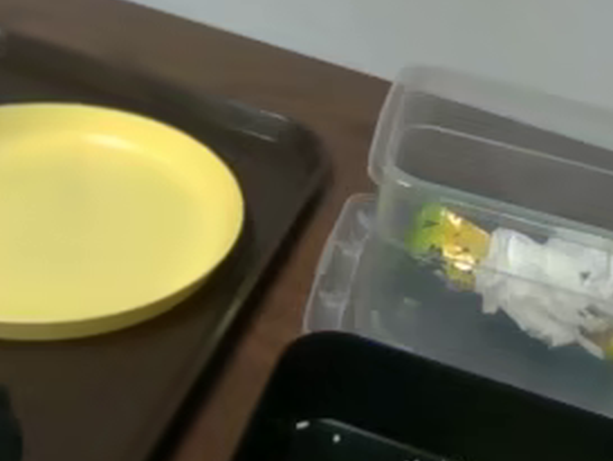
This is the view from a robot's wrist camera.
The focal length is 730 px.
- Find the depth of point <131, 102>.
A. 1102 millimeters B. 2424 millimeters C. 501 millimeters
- C
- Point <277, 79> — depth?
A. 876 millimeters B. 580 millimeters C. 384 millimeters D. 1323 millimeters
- B
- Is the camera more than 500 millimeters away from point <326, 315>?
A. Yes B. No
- B
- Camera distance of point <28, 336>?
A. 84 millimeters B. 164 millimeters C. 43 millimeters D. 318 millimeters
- D
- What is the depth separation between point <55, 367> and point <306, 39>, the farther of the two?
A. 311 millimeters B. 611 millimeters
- A
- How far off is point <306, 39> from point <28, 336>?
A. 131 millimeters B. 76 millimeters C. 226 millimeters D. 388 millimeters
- D
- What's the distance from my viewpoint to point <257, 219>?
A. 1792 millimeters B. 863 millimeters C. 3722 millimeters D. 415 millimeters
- D
